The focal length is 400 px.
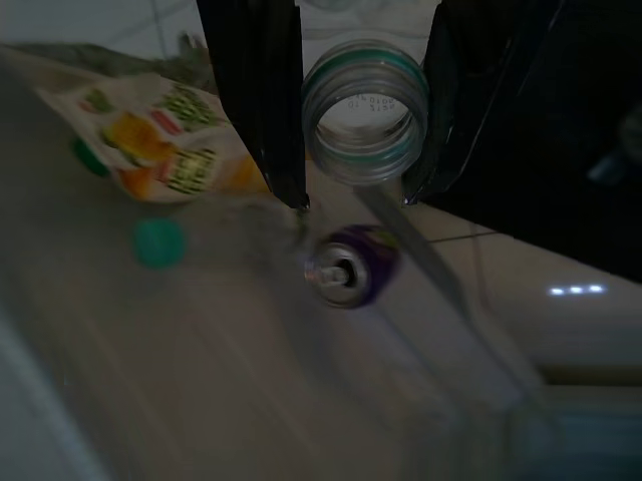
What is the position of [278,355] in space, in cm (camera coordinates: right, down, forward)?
(-3.3, 8.0, 30.0)

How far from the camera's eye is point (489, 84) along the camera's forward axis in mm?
69

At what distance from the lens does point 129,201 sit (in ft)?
0.88

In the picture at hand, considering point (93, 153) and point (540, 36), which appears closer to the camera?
point (540, 36)

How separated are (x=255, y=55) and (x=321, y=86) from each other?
0.02m

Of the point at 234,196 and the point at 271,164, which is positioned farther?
the point at 234,196

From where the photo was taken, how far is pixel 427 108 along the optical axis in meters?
0.09

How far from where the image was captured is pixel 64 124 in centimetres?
26.0

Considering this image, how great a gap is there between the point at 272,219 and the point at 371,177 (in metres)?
0.26

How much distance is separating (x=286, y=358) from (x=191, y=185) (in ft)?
0.48

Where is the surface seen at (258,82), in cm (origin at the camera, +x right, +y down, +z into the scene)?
(-1.1, -2.9, 6.9)

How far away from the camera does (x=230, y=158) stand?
30.8 cm

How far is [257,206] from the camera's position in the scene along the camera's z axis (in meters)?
0.34

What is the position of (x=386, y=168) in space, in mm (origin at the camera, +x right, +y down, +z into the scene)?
(15, -19, 96)

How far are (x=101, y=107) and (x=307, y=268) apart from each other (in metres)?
0.19

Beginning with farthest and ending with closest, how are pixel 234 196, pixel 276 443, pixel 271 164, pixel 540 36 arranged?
pixel 234 196, pixel 276 443, pixel 271 164, pixel 540 36

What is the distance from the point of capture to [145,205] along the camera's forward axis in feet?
0.90

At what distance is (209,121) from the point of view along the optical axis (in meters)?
0.30

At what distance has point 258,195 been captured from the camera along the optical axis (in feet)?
1.15

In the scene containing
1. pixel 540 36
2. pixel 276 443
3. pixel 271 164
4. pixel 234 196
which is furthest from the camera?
pixel 234 196

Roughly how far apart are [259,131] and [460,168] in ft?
0.14

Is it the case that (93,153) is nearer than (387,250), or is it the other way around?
(93,153)
